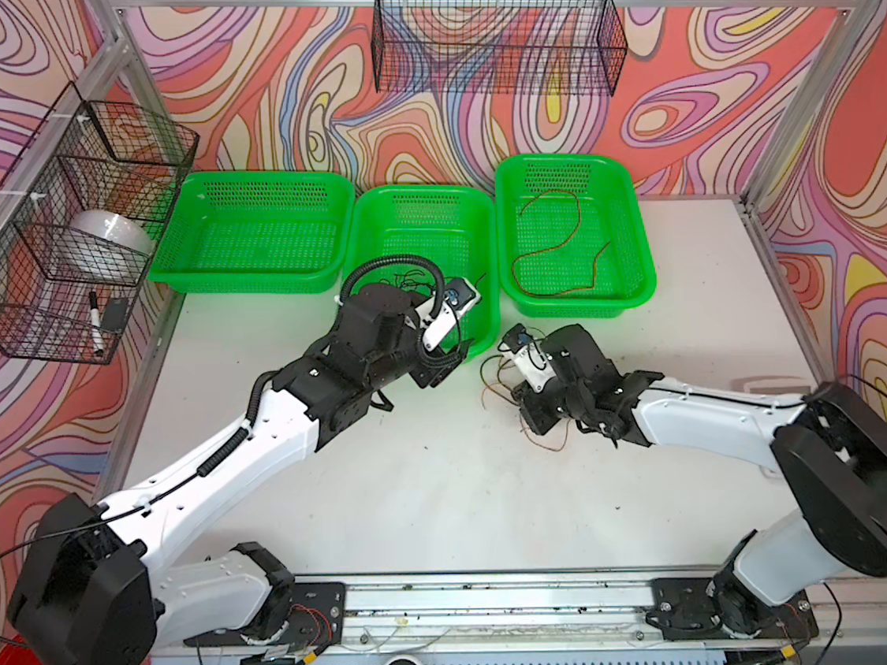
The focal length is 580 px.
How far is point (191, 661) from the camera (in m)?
0.698
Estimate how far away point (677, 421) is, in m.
0.601
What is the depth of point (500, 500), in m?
0.847
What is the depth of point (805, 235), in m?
1.114
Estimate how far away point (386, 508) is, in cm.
84.1
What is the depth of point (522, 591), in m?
0.779
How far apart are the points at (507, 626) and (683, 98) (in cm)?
93.3
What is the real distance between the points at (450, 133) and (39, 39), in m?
0.673
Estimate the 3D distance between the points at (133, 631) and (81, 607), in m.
0.043
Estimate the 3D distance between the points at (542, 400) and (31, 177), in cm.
72.7
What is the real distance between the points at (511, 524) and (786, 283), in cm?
75.9
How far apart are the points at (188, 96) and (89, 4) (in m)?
0.210
